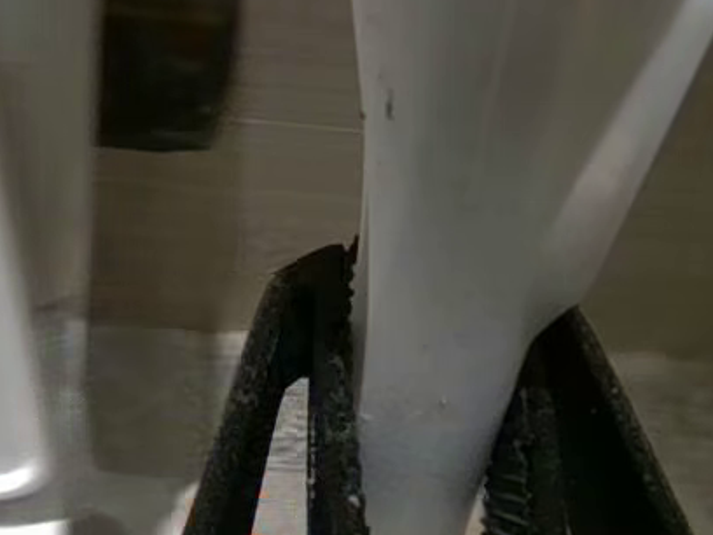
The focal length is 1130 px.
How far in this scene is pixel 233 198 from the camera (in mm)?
821

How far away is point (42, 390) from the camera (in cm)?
36.9

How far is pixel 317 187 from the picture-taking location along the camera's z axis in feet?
2.681

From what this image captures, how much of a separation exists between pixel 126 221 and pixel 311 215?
0.137 metres

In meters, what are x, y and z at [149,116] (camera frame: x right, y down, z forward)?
(-0.126, -0.089, 0.677)

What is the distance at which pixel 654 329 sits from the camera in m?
0.979

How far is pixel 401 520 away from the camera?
121 millimetres

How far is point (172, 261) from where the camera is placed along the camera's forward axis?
0.877m

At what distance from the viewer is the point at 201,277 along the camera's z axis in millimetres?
899

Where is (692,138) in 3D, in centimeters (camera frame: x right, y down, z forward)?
(22.2, -8.4, 77.3)

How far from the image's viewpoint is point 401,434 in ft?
0.370

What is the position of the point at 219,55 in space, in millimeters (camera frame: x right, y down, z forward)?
(-82, -121, 660)

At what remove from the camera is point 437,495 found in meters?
0.119
